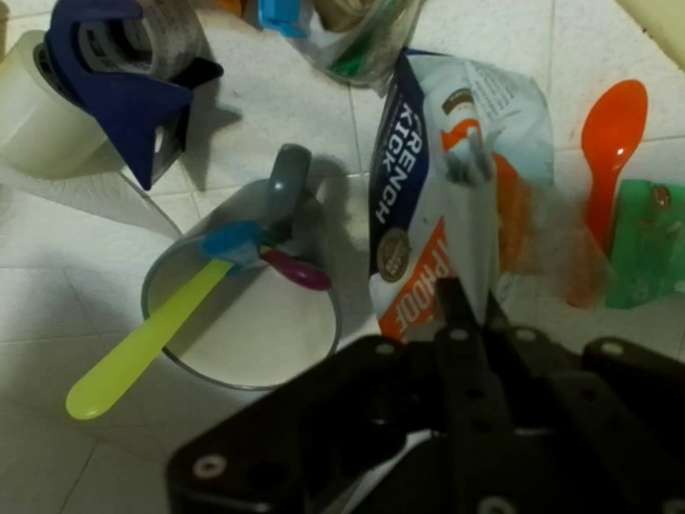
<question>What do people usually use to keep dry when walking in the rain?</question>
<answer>An umbrella or a raincoat.</answer>
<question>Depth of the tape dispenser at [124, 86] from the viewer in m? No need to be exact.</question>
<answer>0.25m.</answer>
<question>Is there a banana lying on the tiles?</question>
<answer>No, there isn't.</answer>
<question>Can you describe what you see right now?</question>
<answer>I see my black gripper holding a snack-style bag above a white tiled surface, with a grey cup holding plastic utensils, a blue tape dispenser, an orange spoon and a green packet around it.</answer>
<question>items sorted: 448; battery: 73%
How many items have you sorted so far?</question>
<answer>I have sorted 448 items so far.</answer>
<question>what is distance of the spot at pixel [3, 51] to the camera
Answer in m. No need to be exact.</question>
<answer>0.29m.</answer>
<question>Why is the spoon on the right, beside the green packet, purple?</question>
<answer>The spoon beside the green packet is actually orange, not purple.</answer>
